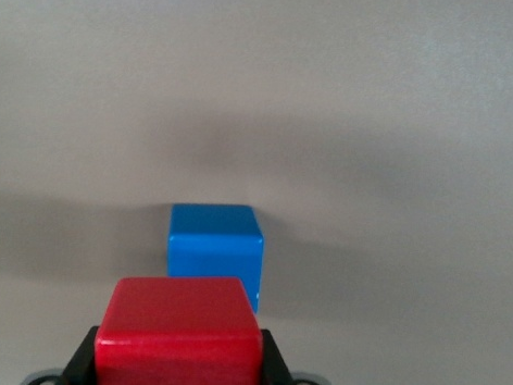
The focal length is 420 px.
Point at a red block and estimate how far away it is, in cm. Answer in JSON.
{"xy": [179, 342], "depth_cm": 12.7}
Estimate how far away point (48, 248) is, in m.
0.260
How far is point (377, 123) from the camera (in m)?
0.247
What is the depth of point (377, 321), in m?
0.291
